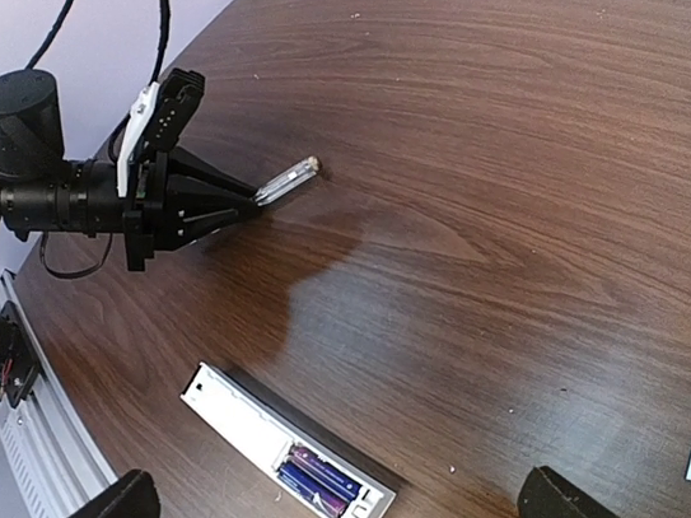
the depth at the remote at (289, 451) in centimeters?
21.8 cm

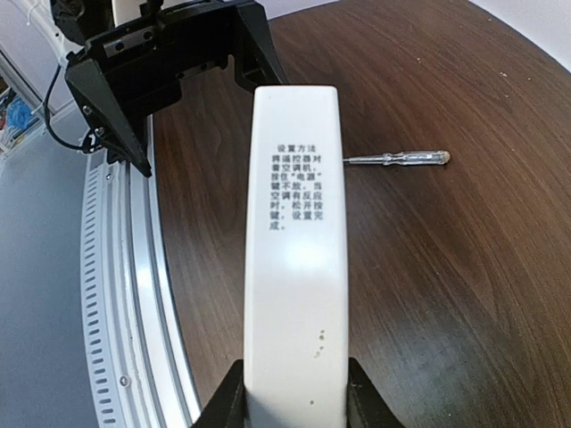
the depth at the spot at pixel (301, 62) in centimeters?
42.7 cm

